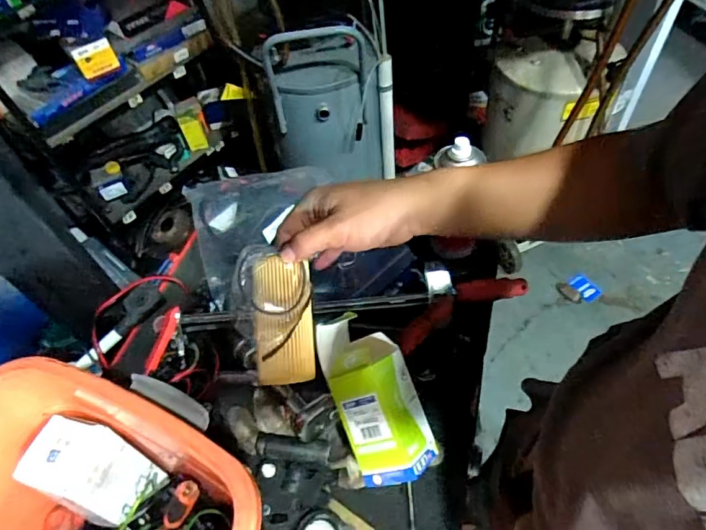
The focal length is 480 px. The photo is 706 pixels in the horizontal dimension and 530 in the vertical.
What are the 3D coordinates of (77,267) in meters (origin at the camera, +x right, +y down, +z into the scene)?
(-0.307, 0.003, 0.542)

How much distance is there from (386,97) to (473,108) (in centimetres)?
94.1

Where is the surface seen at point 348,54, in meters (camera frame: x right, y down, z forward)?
(-0.012, -0.611, 1.383)

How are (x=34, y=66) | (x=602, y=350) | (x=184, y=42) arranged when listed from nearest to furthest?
(x=602, y=350) → (x=34, y=66) → (x=184, y=42)

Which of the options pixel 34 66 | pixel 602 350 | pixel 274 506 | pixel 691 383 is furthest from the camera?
pixel 34 66

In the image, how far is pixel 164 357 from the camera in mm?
550

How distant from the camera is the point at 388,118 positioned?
1576mm

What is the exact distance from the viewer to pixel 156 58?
148.5 centimetres

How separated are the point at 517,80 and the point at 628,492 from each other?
1.236m

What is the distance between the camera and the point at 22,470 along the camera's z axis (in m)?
0.402

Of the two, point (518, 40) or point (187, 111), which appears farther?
point (187, 111)

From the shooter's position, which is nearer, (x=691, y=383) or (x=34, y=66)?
(x=691, y=383)

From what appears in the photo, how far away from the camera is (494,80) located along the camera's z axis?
4.636 feet

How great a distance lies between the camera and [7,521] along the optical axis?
0.441m

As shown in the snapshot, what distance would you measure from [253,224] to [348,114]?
0.842m

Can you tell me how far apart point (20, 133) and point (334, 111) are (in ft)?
2.995

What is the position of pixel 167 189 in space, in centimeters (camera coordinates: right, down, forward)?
(-61.9, -25.2, 161.4)

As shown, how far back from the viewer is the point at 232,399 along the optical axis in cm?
56.3

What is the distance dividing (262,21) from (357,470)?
5.218 feet

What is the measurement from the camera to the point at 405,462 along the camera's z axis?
1.469 ft

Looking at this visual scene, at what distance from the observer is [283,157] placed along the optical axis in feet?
5.565

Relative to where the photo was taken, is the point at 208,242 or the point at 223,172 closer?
the point at 208,242

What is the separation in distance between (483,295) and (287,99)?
95.3cm
